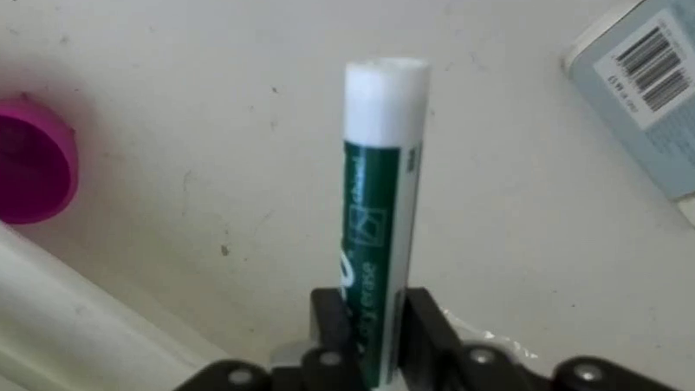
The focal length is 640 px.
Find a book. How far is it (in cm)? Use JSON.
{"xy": [653, 97], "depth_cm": 31.0}
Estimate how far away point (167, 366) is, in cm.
31.6
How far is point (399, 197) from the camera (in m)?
0.14
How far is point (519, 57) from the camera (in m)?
0.31
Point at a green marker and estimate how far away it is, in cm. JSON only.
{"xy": [372, 236], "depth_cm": 14.7}
